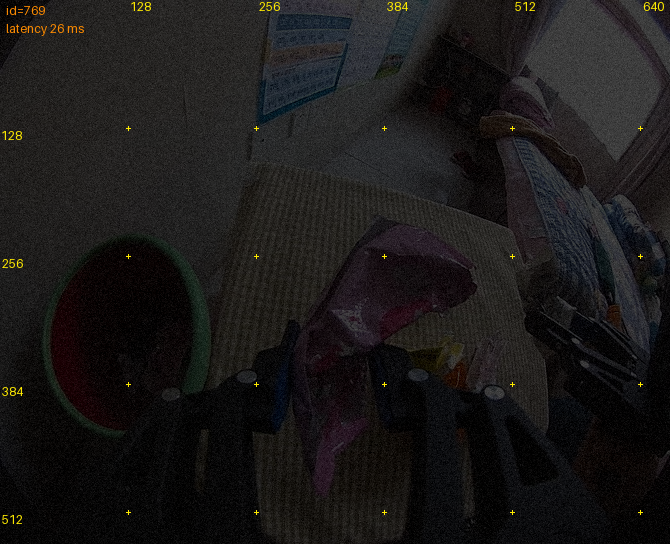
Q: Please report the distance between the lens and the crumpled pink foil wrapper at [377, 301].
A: around 10.8 cm
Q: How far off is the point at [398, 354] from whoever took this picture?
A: around 9.2 cm
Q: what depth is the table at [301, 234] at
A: around 34.3 cm
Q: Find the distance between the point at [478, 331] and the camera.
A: around 33.3 cm
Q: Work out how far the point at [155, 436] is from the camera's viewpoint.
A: around 4.8 cm
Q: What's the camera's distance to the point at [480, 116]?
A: around 177.3 cm
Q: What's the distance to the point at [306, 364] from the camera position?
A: around 9.5 cm
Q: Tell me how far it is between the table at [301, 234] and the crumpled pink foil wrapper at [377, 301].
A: around 24.9 cm
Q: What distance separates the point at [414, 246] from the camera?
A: around 11.9 cm
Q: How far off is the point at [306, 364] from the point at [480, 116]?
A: around 253.8 cm
